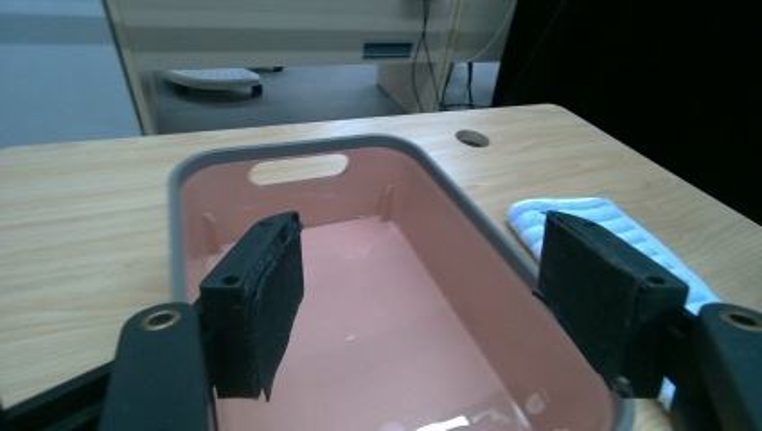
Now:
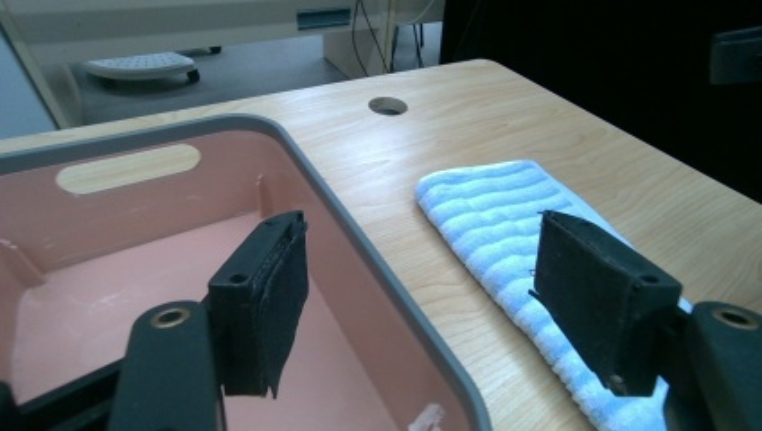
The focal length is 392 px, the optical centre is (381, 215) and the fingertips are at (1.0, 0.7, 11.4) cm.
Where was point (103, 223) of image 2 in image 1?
[269, 210]
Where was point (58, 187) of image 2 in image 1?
[250, 177]
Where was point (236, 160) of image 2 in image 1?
[373, 171]
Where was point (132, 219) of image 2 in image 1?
[287, 210]
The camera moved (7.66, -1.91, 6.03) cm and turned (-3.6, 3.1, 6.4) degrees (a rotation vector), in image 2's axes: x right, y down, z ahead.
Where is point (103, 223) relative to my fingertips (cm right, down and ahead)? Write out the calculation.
In image 1: (269, 210)
Lens distortion: small
Without the rotation = (269, 210) rotated by (3.6, -3.1, -6.4) degrees = (244, 199)
Disparity in x = 244 - 103 = 141 px
Pixels from centre = 244 - 381 = -137 px
Depth = (focal length * move right - pixels from centre * move ahead) / disparity = (392 * 7.66 - (-137) * 6.03) / 141 = (3002.72 - (-826.11)) / 141 = 3828.83 / 141 = 27.2 cm
Right of the camera ≈ -19.5 cm
Down from the camera ≈ 0.5 cm
Offset = (right, down, depth) - fingertips = (-19.5, 0.5, 27.2) - (1.0, 0.7, 11.4) = (-20.5, -0.2, 15.8) cm
Between the fingers? no
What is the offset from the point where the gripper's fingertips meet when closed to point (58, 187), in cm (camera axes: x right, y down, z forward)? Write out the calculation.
In image 1: (250, 177)
Lens distortion: small
Without the rotation = (250, 177) rotated by (3.6, -3.1, -6.4) degrees = (220, 167)
Disparity in x = 220 - 58 = 162 px
Pixels from centre = 220 - 381 = -161 px
Depth = (focal length * move right - pixels from centre * move ahead) / disparity = (392 * 7.66 - (-161) * 6.03) / 162 = (3002.72 - (-970.83)) / 162 = 3973.55 / 162 = 24.5 cm
Right of the camera ≈ -20.5 cm
Down from the camera ≈ -1.8 cm
Offset = (right, down, depth) - fingertips = (-20.5, -1.8, 24.5) - (1.0, 0.7, 11.4) = (-21.5, -2.5, 13.1) cm
Between the fingers? no
